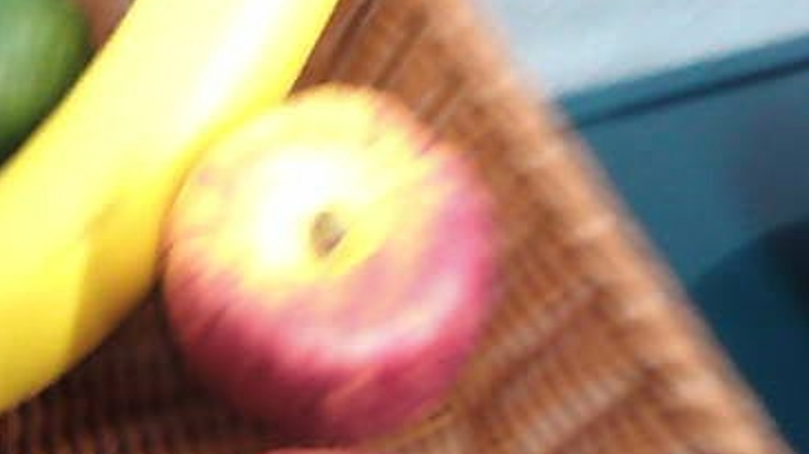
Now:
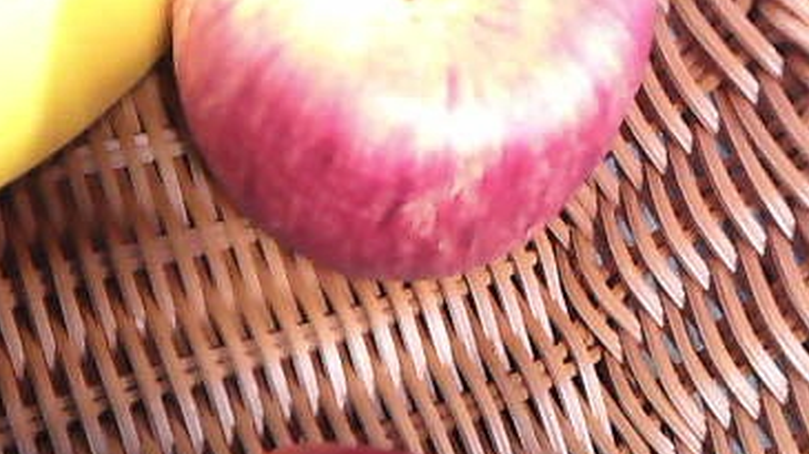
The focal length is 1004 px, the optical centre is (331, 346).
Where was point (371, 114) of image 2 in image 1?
[296, 338]
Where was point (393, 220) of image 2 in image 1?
[315, 409]
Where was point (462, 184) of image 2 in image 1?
[361, 383]
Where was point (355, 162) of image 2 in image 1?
[287, 370]
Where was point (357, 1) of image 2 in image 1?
[284, 266]
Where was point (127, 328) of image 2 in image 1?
out of view
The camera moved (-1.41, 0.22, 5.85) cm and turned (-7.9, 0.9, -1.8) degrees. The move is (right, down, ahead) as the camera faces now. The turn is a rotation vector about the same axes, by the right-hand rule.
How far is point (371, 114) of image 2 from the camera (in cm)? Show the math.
Same point in image 1: (296, 338)
Lens distortion: small
Corrected for the turn = (296, 338) rotated by (7.9, -0.9, 1.8) degrees = (282, 197)
Shift in x = 282 - 371 = -89 px
Pixels from centre = 282 - 331 = -49 px
Depth = (focal length * move right - pixels from centre * move ahead) / shift = (1004 * (-1.41) - (-49) * 5.85) / (-89) = (-1415.64 - (-286.65)) / (-89) = -1128.99 / (-89) = 12.7 cm
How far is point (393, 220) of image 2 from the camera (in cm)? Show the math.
Same point in image 1: (315, 409)
Lens distortion: small
Corrected for the turn = (315, 409) rotated by (7.9, -0.9, 1.8) degrees = (299, 270)
Shift in x = 299 - 393 = -94 px
Pixels from centre = 299 - 331 = -32 px
Depth = (focal length * move right - pixels from centre * move ahead) / shift = (1004 * (-1.41) - (-32) * 5.85) / (-94) = (-1415.64 - (-187.2)) / (-94) = -1228.44 / (-94) = 13.1 cm
